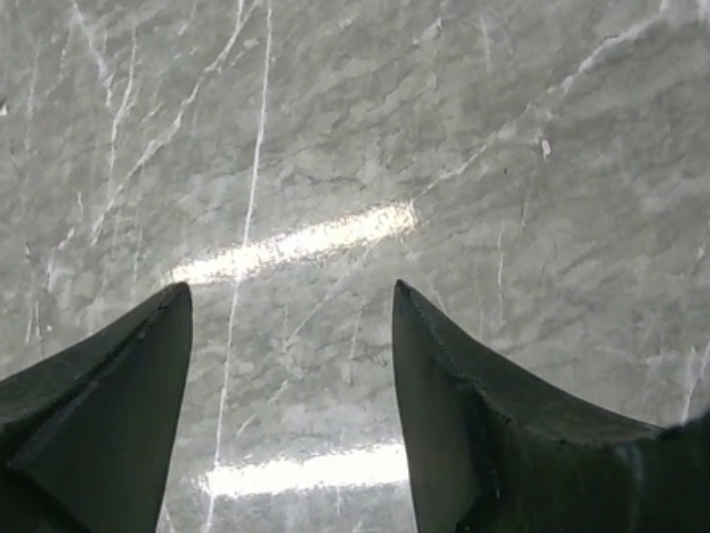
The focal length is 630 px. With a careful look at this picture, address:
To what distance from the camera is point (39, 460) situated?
68mm

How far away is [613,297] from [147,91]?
11.36 inches

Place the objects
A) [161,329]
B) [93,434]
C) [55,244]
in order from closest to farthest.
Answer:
[93,434], [161,329], [55,244]

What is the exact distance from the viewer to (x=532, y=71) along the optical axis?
30.3 cm

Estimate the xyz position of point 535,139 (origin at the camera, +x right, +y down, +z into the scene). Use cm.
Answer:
(8.6, -6.1, 30.4)

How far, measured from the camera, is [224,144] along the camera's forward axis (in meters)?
0.361

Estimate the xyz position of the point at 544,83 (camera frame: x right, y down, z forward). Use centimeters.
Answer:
(9.1, -8.8, 30.2)

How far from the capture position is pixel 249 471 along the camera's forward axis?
36.0 centimetres

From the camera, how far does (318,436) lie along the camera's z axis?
345 mm

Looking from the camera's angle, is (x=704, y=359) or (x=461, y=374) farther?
(x=704, y=359)

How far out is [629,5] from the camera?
0.289 metres

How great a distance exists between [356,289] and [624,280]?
12.9cm

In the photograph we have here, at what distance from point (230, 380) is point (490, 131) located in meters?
0.198

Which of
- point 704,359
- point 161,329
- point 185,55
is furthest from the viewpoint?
point 185,55

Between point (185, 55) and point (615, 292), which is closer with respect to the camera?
point (615, 292)

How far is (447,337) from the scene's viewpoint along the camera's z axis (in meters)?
0.111

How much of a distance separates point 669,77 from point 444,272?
135 millimetres

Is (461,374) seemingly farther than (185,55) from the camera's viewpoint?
No

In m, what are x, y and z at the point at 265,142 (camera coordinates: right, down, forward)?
(-0.051, -0.070, 0.352)

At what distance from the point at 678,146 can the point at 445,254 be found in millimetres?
115

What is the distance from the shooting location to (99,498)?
0.286ft

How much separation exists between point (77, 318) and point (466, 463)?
377 millimetres

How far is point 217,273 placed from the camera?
365 millimetres
